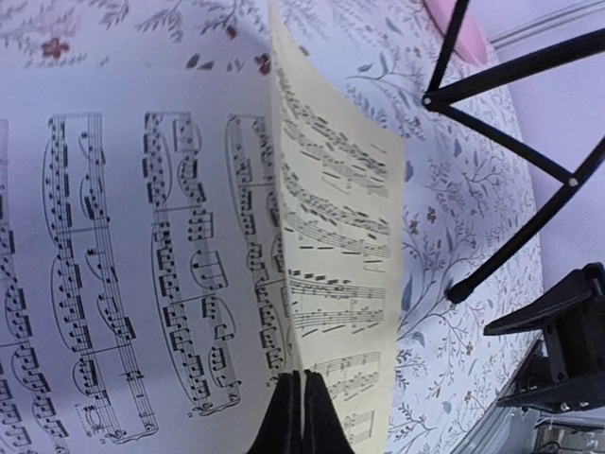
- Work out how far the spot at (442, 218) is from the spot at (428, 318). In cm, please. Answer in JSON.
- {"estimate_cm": 10.0}
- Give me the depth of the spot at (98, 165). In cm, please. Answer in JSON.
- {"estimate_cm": 12.5}
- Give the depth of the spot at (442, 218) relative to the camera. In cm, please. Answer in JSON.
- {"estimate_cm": 29.9}
